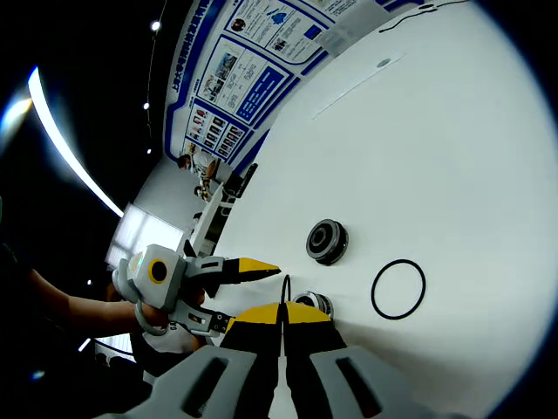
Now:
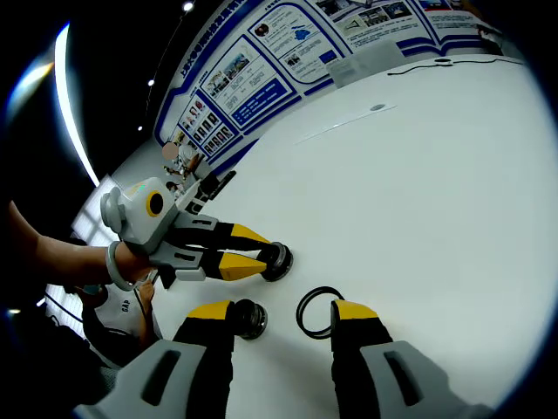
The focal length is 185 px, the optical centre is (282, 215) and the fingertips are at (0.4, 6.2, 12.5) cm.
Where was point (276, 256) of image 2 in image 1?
[330, 235]
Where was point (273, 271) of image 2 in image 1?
[330, 252]
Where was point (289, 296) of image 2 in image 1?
[354, 276]
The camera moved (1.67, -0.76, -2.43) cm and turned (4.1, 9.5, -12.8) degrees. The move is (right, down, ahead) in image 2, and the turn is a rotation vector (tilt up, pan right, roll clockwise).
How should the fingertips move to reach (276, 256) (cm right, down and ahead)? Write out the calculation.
Same point in image 1: (330, 235)
Lens distortion: too large to triangulate
Depth by eye ~ 19.1 cm
Right of the camera = (x - centre x) * depth / focal length = (276 - 282) * 19.1 / 185 = -0.6 cm
Down from the camera = (y - centre y) * depth / focal length = (256 - 215) * 19.1 / 185 = 4.2 cm
Offset = (right, down, depth) - fingertips = (-0.6, 4.2, 19.1) - (0.4, 6.2, 12.5) = (-1.0, -2.0, 6.6) cm
Would closing now pinch that exact spot? no
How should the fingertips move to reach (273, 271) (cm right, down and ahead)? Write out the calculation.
Same point in image 1: (330, 252)
Lens distortion: too large to triangulate
Depth by eye ~ 18.5 cm
Right of the camera = (x - centre x) * depth / focal length = (273 - 282) * 18.5 / 185 = -0.9 cm
Down from the camera = (y - centre y) * depth / focal length = (271 - 215) * 18.5 / 185 = 5.6 cm
Offset = (right, down, depth) - fingertips = (-0.9, 5.6, 18.5) - (0.4, 6.2, 12.5) = (-1.3, -0.6, 6.0) cm
Would closing now pinch that exact spot? no
